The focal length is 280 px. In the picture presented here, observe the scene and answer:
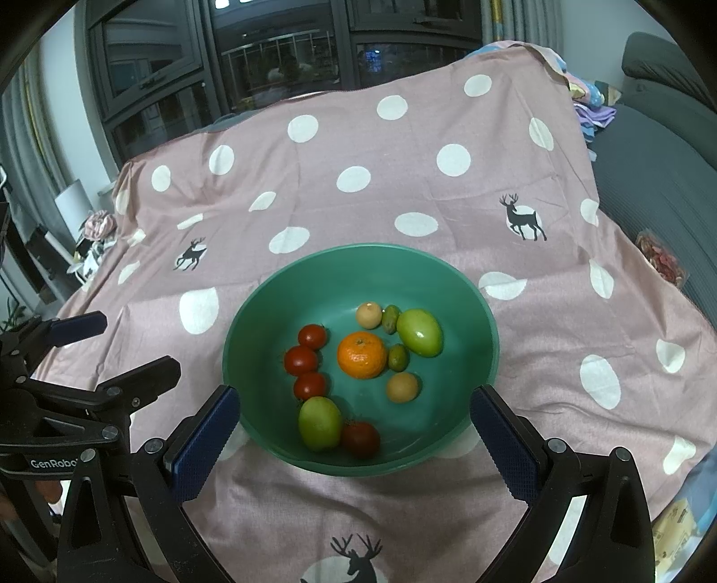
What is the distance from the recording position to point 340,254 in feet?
0.88

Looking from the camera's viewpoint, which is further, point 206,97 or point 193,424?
point 206,97

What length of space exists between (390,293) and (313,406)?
14.0cm

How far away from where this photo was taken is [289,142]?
0.52 meters

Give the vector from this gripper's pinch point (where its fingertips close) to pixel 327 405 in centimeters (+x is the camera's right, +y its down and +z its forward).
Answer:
(-2.3, 4.0, 7.6)

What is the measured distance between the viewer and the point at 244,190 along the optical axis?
562 mm

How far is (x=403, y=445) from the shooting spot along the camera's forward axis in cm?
19.9

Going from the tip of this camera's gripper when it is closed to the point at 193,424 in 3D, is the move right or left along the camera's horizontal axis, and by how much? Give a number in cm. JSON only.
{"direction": "left", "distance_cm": 5.5}

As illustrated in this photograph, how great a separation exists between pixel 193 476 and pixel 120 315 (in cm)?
41.6

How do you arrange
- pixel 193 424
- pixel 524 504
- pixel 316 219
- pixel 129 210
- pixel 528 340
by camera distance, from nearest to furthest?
pixel 193 424, pixel 524 504, pixel 528 340, pixel 316 219, pixel 129 210

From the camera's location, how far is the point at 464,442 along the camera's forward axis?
19.5 centimetres

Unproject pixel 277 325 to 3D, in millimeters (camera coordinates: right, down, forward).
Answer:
(-76, 19, 262)

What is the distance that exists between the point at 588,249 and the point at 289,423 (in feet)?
1.74

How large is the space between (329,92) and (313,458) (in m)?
0.68

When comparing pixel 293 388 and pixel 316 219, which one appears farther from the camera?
pixel 316 219

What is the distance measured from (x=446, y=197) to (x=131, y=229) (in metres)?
0.78

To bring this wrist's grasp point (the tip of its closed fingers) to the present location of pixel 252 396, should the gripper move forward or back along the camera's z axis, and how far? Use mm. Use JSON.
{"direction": "forward", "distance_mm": 74}

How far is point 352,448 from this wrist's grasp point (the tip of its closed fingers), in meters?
0.09

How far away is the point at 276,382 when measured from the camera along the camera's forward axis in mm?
241

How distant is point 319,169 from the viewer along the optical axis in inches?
20.86

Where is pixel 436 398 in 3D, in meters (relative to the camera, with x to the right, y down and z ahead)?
(0.069, 0.079, 0.222)

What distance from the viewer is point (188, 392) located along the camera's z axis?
256 millimetres

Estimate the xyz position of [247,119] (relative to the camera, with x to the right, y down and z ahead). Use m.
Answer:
(-0.254, -0.440, 0.503)

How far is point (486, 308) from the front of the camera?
0.19m

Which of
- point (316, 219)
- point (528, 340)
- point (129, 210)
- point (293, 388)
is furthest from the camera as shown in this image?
point (129, 210)

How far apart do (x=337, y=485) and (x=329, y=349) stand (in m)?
0.13

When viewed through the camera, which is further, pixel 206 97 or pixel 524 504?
pixel 206 97
